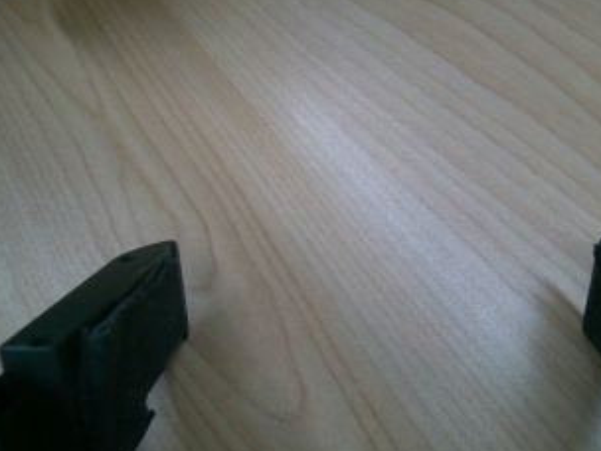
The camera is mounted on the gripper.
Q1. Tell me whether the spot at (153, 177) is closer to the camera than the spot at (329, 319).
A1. no

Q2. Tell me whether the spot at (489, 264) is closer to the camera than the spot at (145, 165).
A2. yes

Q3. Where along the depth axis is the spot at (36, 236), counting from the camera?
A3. approximately 0.115 m

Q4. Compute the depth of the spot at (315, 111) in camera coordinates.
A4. approximately 0.126 m

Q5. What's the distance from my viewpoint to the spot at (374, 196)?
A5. approximately 0.111 m

